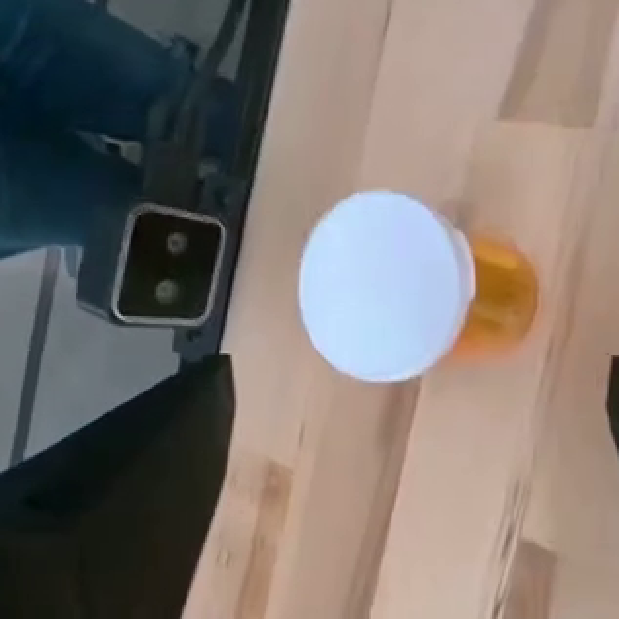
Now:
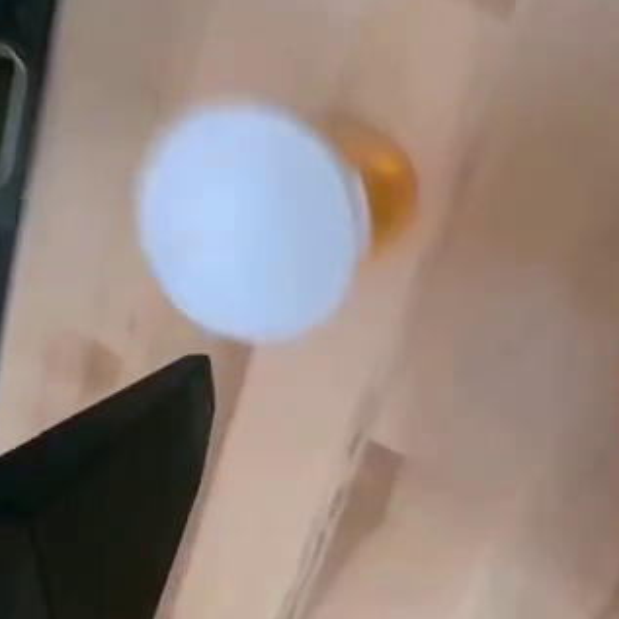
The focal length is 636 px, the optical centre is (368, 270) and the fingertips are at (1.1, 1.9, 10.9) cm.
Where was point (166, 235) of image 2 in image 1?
[320, 303]
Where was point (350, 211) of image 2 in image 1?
[455, 261]
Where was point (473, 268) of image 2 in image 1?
[598, 353]
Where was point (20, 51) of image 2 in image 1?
[226, 224]
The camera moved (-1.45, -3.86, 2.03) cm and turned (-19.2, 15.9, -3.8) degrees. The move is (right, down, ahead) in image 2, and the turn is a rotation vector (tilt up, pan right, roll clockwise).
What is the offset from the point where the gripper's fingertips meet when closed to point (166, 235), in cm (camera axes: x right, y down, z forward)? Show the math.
Match in image 1: (320, 303)
Lens distortion: small
Without the rotation = (320, 303) rotated by (19.2, -15.9, 3.8) degrees = (131, 68)
Disparity in y = 68 - 235 = -167 px
Pixels from centre = 68 - 270 = -202 px
Depth = (focal length · move down - pixels from centre · move ahead) / disparity = (636 · (-3.86) - (-202) · 2.03) / (-167) = (-2454.96 - (-410.06)) / (-167) = -2044.9 / (-167) = 12.2 cm
Right of the camera = (x - centre x) · depth / focal length = (166 - 368) · 12.2 / 636 = -3.9 cm
Down from the camera = (y - centre y) · depth / focal length = (235 - 270) · 12.2 / 636 = -0.7 cm
From the fingertips = (right, down, depth) - fingertips = (-3.9, -0.7, 12.2) - (1.1, 1.9, 10.9) = (-5.0, -2.6, 1.3) cm
Is that point where the fingertips would close? no
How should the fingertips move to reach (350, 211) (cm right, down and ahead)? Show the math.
Match in image 1: (455, 261)
Lens distortion: small
Without the rotation = (455, 261) rotated by (19.2, -15.9, 3.8) degrees = (284, 37)
Disparity in y = 37 - 211 = -174 px
Pixels from centre = 37 - 270 = -233 px
Depth = (focal length · move down - pixels from centre · move ahead) / disparity = (636 · (-3.86) - (-233) · 2.03) / (-174) = (-2454.96 - (-472.99)) / (-174) = -1981.97 / (-174) = 11.4 cm
Right of the camera = (x - centre x) · depth / focal length = (350 - 368) · 11.4 / 636 = -0.3 cm
Down from the camera = (y - centre y) · depth / focal length = (211 - 270) · 11.4 / 636 = -1.1 cm
From the fingertips = (right, down, depth) - fingertips = (-0.3, -1.1, 11.4) - (1.1, 1.9, 10.9) = (-1.4, -3.0, 0.5) cm
Is that point where the fingertips would close? no
